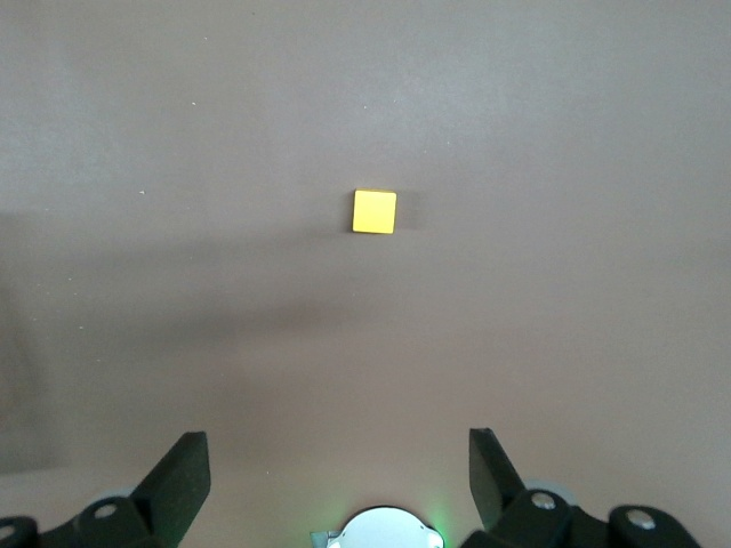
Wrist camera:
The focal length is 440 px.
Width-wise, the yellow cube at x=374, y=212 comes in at 5 cm.
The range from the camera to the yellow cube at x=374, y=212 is 54 cm.
